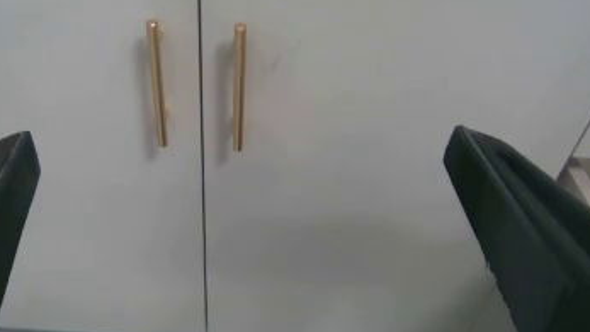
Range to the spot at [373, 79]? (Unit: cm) approx. 57.7 centimetres
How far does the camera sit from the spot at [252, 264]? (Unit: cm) approx. 77.9 centimetres
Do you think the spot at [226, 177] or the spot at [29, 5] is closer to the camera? the spot at [29, 5]
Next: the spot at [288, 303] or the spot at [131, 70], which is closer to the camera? the spot at [131, 70]
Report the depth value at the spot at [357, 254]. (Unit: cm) approx. 77.1 centimetres
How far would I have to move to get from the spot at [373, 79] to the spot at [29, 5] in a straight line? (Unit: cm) approx. 34.5 centimetres
